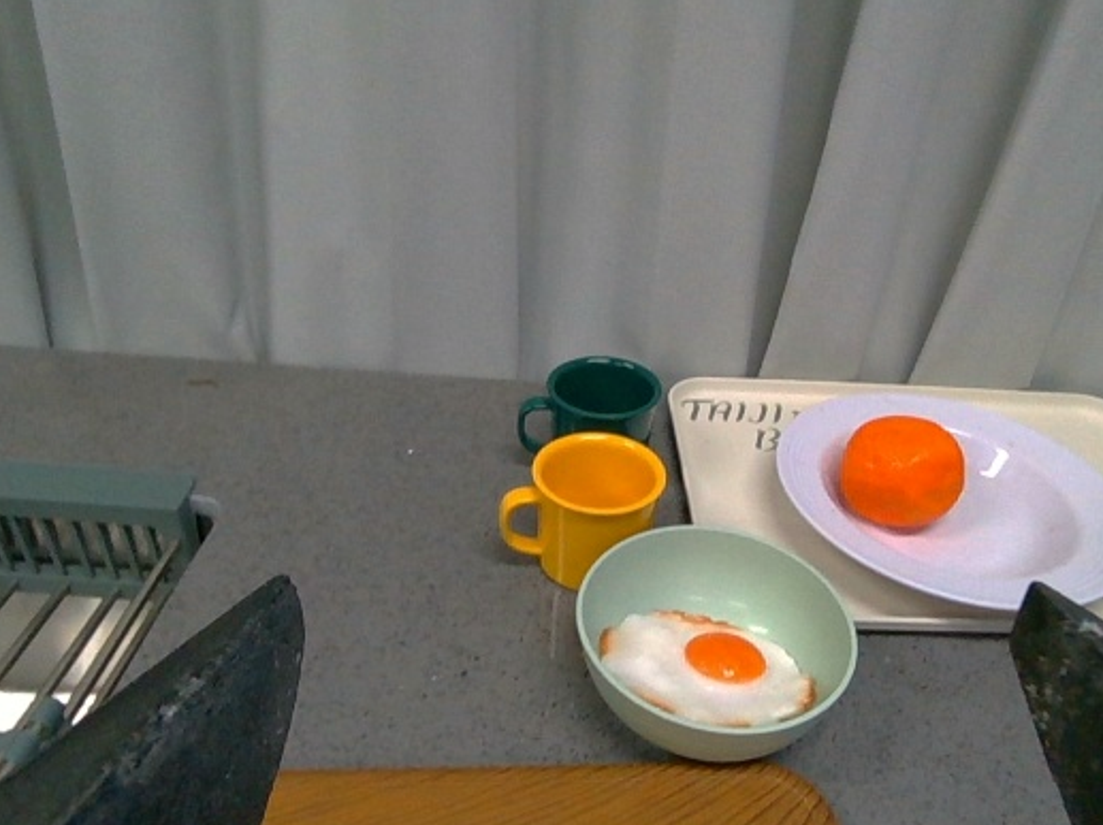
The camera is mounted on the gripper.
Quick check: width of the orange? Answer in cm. approximately 7.6 cm
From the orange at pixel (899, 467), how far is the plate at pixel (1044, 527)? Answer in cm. approximately 13.2 cm
